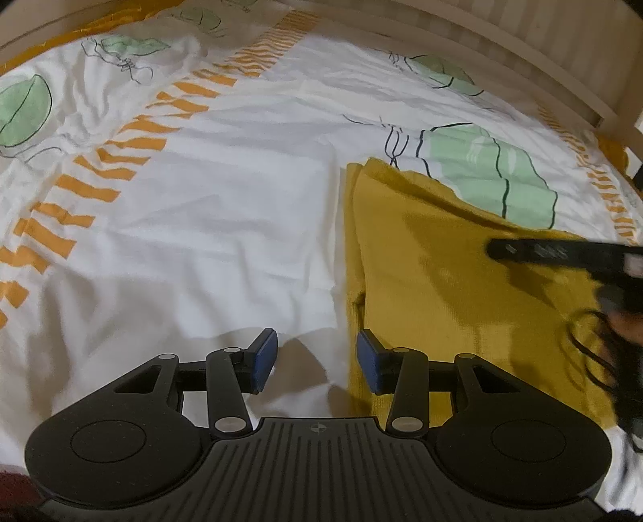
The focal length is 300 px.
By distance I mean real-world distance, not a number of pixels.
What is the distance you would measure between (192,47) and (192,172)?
391 millimetres

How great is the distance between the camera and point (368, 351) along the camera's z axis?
114 mm

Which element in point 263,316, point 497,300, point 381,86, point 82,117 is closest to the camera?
point 263,316

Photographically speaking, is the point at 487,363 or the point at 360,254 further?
the point at 360,254

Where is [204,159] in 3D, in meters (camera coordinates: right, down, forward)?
(-0.100, -0.096, 0.238)

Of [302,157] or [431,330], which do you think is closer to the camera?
[431,330]

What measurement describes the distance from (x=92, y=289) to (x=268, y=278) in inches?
4.49

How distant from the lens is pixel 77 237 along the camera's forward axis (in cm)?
16.5

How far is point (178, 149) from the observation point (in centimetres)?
24.3

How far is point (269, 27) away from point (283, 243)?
70.4 centimetres

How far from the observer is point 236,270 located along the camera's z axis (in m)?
0.176

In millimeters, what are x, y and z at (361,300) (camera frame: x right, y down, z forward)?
(26, 19, 176)

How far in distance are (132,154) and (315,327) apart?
0.240 metres

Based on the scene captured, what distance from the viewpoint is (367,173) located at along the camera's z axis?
0.798ft

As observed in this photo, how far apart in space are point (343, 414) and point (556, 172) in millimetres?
542

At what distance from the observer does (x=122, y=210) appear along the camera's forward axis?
19.0cm

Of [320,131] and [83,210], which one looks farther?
[320,131]

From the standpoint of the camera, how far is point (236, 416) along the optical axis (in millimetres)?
64

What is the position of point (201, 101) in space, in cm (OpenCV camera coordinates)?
(-14.1, -20.2, 30.2)

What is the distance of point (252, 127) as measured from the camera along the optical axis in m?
0.280

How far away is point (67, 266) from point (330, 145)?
0.251 meters

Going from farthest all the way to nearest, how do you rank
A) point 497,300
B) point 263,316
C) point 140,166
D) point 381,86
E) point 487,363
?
point 381,86, point 140,166, point 497,300, point 263,316, point 487,363

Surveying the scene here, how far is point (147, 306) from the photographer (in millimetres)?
150
